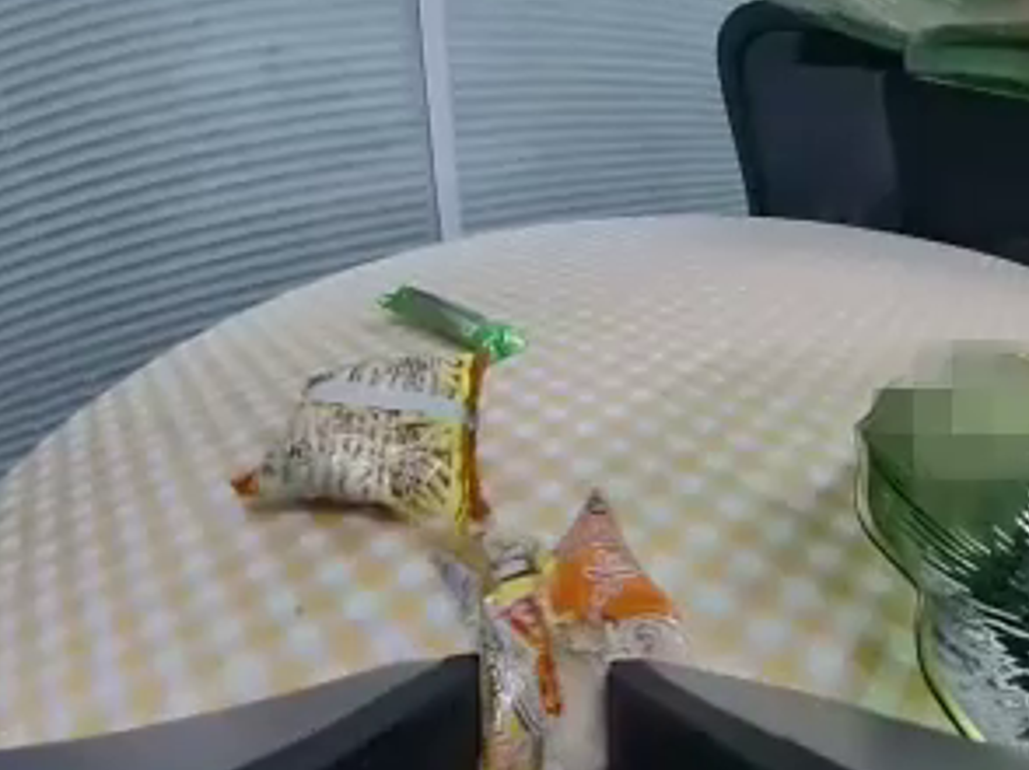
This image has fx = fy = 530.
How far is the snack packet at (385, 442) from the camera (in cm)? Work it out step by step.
Physical span ≈ 7.6 cm
Edge pixels: (278, 442), (474, 442)
Span in the image = 474 − 278 = 196 px
Depth = focal length × physical span ÷ span in the image = 530 × 7.6 ÷ 196 = 20.6 cm
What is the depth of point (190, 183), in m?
0.560
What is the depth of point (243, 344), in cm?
35.3
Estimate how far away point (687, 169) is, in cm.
91.1
